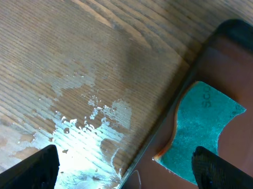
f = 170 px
**Question:** how far is the green sponge near (199, 123) in front of gripper along the direction its pointing
(Unit: meters)
**Answer:** Roughly 0.10 m.

**Question:** The gripper needs to line up with the green sponge near (199, 123); what side-to-side move does that take in meters?
**Answer:** 0.09 m to the right.

